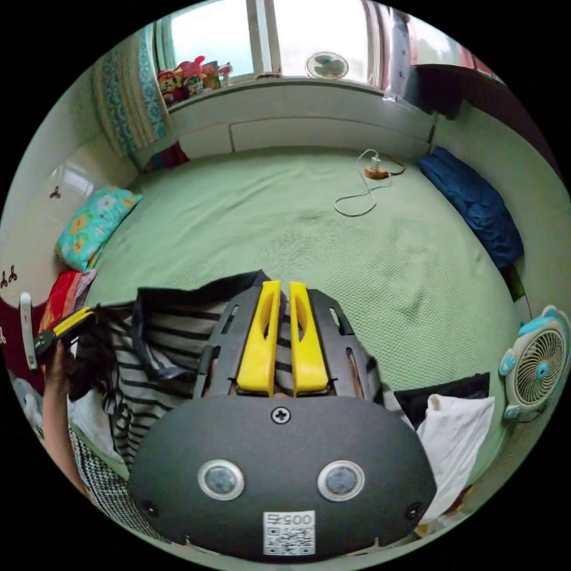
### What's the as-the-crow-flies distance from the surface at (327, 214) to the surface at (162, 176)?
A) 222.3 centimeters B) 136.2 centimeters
B

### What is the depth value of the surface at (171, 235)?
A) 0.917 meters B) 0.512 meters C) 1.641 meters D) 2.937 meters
B

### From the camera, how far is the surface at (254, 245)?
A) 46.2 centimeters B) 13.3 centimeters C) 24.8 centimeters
A

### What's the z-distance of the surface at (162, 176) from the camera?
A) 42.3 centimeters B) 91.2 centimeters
B

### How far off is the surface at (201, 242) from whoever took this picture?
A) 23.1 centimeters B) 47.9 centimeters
B

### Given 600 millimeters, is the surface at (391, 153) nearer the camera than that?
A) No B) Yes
A

